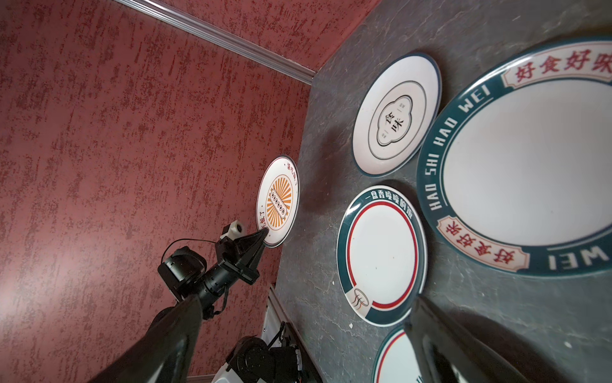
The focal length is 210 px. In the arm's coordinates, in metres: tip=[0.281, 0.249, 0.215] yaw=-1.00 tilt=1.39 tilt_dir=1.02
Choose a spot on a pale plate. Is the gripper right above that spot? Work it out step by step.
Pale plate: pixel (515, 168)
Where the gripper would land: (544, 323)
Gap right in the image ≈ 0.041 m, ignoring height (the point only appears left of the landing spot because of the viewpoint)
Gap up in the image ≈ 0.108 m
Image right, in the arm's axes = (cos(yaw), sin(yaw)) = (cos(-1.00), sin(-1.00)) = (0.540, -0.841)
Image up, in the arm's axes = (-sin(yaw), cos(yaw)) = (0.841, 0.540)
Move = gap right · image right + gap up · image up = 0.041 · (0.540, -0.841) + 0.108 · (0.841, 0.540) = (0.113, 0.024) m
Goal = tip + move = (0.281, 0.249) + (0.113, 0.024) = (0.394, 0.273) m
Distance to move = √(0.113² + 0.024²) = 0.116 m
Lined up (within 0.02 m)? 0.116 ≥ 0.02, so no
